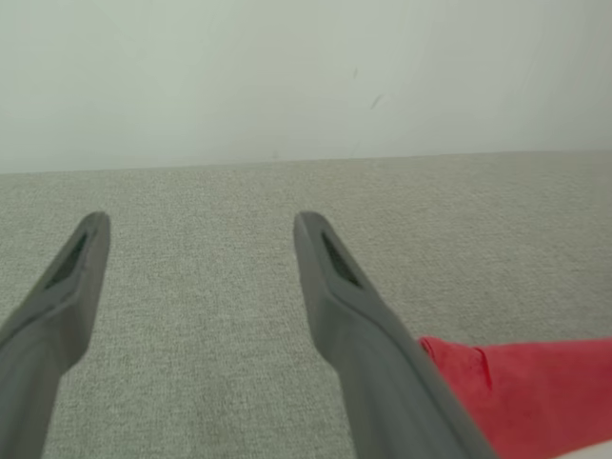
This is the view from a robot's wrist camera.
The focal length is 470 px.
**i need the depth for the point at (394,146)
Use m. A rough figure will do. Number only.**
0.61

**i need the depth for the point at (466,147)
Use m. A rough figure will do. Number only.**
0.64

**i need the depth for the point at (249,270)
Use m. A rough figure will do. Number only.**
0.25

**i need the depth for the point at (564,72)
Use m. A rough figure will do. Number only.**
0.63

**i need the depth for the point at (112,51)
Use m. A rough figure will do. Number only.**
0.44

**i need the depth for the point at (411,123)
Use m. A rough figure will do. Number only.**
0.60

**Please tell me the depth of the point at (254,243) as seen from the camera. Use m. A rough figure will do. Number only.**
0.28

